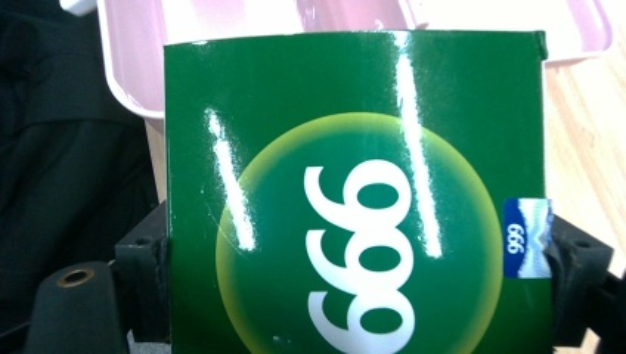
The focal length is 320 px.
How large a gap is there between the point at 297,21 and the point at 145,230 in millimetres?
302

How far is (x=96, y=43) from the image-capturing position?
11.15 inches

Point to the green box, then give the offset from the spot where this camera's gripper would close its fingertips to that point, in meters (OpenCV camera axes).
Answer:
(355, 199), offset (0.000, -0.002, -0.048)

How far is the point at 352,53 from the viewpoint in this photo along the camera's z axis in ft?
0.208

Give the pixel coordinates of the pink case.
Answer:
(139, 81)

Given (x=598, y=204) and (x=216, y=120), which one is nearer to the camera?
(x=216, y=120)

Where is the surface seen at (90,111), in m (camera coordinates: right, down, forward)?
(-0.186, -0.055, 0.267)

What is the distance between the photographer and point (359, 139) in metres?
0.064

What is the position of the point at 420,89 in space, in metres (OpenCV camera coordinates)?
(0.021, -0.017, 0.063)

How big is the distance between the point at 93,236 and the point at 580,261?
1.274 feet

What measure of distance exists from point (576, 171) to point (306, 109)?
37.2 cm

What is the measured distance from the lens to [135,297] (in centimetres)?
6.7

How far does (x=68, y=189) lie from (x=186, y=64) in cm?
27.4

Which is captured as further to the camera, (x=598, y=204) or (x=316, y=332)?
(x=598, y=204)

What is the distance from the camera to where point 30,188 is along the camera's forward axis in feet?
0.879

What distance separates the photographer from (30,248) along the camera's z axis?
267 millimetres

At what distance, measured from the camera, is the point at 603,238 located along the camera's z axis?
0.310m

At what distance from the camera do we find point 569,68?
347 millimetres
